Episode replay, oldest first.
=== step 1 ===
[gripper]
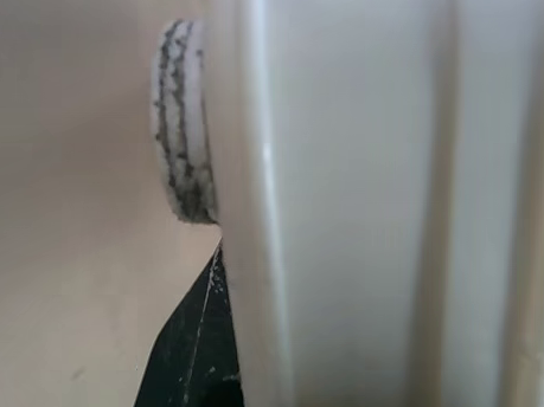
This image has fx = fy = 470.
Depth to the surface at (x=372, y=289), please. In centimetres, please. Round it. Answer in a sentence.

The range from the camera to the surface at (x=372, y=289) is 5 centimeters.

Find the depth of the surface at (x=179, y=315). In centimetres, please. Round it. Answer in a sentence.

The distance between the camera and the surface at (x=179, y=315) comes out to 7 centimeters.

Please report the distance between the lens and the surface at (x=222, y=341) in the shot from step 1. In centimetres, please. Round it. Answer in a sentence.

Looking through the camera, the surface at (x=222, y=341) in the shot from step 1 is about 6 centimeters away.

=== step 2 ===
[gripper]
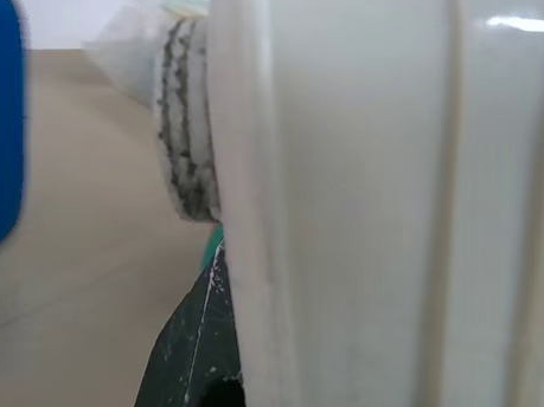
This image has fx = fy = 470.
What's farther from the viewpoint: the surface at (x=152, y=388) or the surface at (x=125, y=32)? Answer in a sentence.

Of the two, the surface at (x=152, y=388) and the surface at (x=125, y=32), the farther is the surface at (x=125, y=32).

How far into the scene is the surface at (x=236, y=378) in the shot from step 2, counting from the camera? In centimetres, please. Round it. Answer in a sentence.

Seen from the camera, the surface at (x=236, y=378) in the shot from step 2 lies at a depth of 6 centimeters.

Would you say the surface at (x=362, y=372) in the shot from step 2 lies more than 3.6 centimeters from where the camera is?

Yep.

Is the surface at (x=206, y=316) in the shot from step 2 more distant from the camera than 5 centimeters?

Yep.

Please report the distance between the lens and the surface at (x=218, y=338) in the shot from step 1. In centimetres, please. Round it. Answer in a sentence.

The surface at (x=218, y=338) in the shot from step 1 lies at roughly 6 centimeters from the camera.

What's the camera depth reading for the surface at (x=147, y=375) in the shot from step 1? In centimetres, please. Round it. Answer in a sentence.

The depth of the surface at (x=147, y=375) in the shot from step 1 is 6 centimeters.

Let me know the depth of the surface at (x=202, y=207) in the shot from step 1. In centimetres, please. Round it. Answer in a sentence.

The distance between the lens and the surface at (x=202, y=207) in the shot from step 1 is 6 centimeters.

